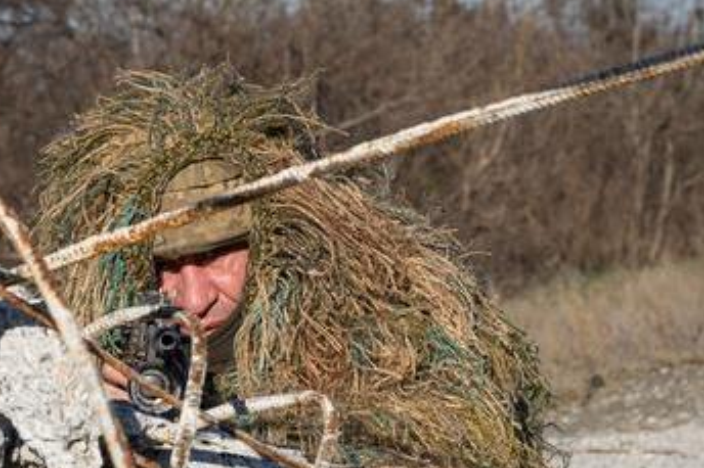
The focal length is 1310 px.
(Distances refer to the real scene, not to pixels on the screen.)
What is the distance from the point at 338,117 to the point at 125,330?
32.9ft

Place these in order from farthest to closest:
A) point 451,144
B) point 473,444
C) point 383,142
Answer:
point 451,144
point 473,444
point 383,142

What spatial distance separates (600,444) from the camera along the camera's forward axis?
346 inches

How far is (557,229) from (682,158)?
3.43 metres

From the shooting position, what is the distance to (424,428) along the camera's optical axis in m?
4.08

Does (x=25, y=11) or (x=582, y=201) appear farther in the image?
(x=582, y=201)

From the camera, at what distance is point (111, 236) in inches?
107

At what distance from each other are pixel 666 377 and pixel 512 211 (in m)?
5.46

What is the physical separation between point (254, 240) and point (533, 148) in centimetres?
1264

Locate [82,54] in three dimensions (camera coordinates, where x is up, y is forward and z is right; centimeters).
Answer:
(180, 1302, -269)

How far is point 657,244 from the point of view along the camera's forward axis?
62.7 ft

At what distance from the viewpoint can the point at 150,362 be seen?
387 centimetres

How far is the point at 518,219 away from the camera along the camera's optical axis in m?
16.8

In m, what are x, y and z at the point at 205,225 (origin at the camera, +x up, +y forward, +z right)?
(0.03, 4.52, -0.51)

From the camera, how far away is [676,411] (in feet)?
32.3

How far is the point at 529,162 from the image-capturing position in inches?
666

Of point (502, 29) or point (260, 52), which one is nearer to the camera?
point (260, 52)

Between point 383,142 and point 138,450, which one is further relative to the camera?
point 138,450

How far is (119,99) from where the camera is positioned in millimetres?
4986

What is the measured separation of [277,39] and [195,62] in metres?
1.03

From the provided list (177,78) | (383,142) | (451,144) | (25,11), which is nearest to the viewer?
(383,142)

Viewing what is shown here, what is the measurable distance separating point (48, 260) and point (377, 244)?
1.97 m

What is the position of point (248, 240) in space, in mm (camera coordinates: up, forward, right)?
(-21, 4568, -362)
